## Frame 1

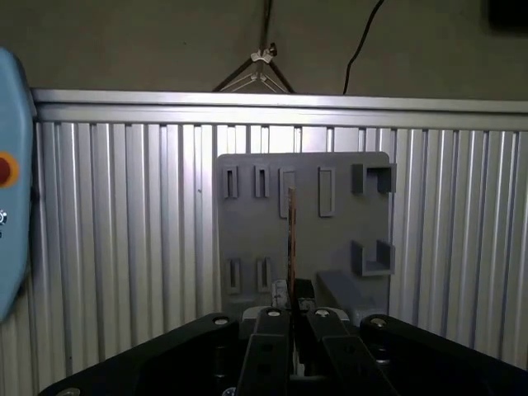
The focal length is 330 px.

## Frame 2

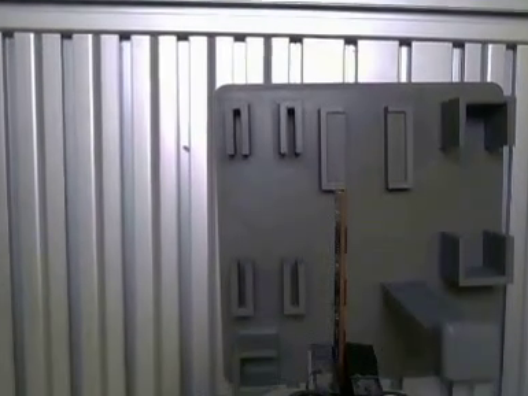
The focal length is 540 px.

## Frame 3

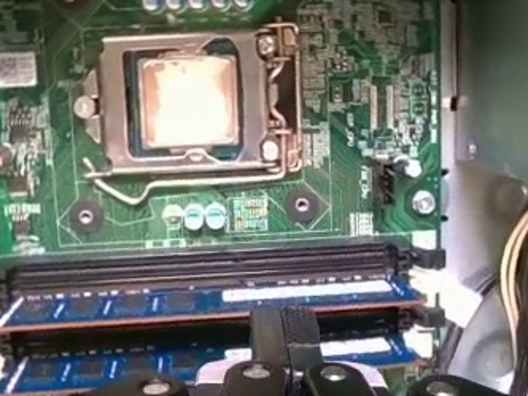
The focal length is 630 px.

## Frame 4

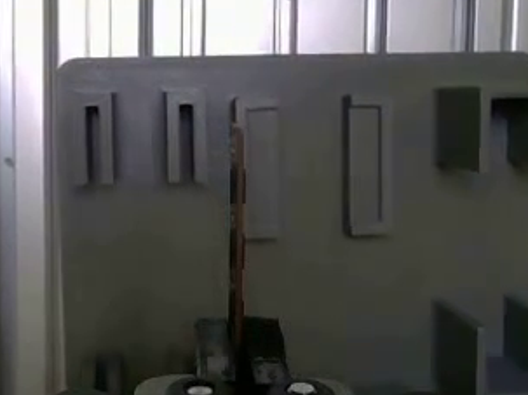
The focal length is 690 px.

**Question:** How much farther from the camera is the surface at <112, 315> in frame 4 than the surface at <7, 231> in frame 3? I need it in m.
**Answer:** 0.073 meters

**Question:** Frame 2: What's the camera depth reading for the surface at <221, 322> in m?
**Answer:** 0.392 meters

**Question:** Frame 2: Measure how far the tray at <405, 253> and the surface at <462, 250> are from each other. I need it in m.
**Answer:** 0.045 meters

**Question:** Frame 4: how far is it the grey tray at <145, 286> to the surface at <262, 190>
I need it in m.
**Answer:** 0.063 meters

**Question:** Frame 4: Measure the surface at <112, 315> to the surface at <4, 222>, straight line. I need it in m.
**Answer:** 0.061 meters

